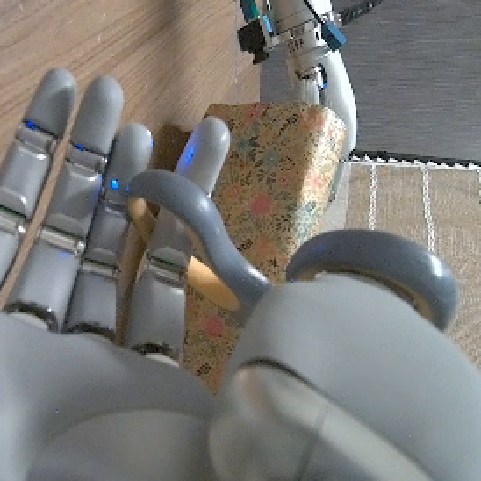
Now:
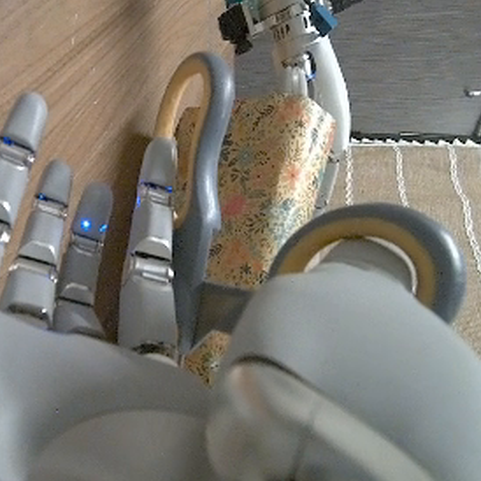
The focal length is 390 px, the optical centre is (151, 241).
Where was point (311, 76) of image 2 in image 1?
[323, 86]
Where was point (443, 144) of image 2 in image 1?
[473, 168]
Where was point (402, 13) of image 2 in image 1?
[438, 38]
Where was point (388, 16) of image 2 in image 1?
[423, 41]
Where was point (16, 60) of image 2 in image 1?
[46, 49]
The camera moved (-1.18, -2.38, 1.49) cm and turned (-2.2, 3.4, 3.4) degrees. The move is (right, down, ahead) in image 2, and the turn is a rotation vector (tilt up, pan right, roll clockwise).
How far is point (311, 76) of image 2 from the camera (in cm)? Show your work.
Same point in image 1: (323, 86)
Lens distortion: small, but non-square pixels can throw off triangulation
Depth by eye ≈ 38.7 cm
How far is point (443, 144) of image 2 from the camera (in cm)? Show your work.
Same point in image 1: (473, 168)
Lens distortion: small, but non-square pixels can throw off triangulation
Depth by eye ≈ 95.3 cm
